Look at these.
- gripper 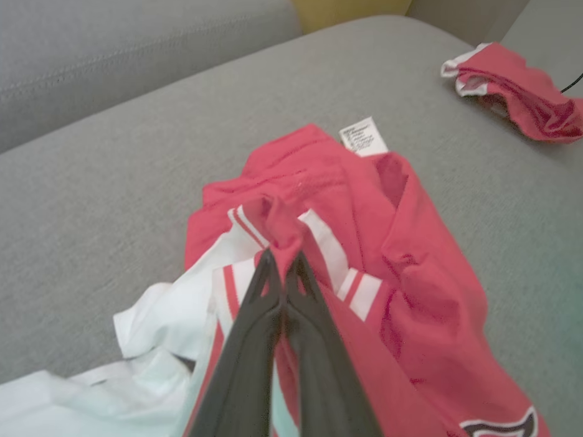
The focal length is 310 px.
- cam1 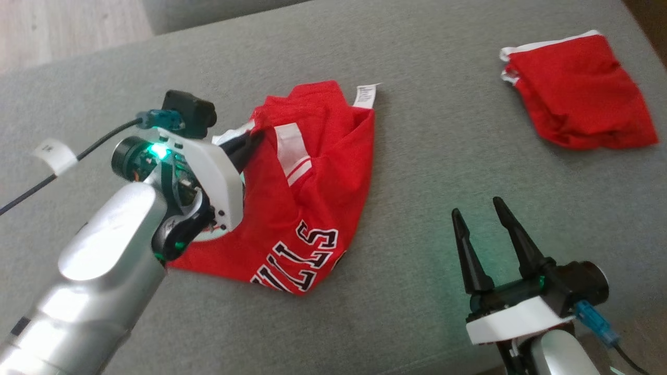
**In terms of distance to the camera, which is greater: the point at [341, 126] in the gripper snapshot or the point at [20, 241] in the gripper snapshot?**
The point at [341, 126] in the gripper snapshot

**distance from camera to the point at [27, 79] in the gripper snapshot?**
Around 302 mm

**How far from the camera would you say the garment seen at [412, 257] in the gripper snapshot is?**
Around 158 mm

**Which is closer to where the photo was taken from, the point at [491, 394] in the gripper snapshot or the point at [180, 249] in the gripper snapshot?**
The point at [491, 394] in the gripper snapshot

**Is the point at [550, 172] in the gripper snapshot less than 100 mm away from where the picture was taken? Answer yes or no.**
No

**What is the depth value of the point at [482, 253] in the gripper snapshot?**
Around 229 mm

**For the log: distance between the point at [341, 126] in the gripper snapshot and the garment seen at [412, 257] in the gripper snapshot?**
Around 157 mm

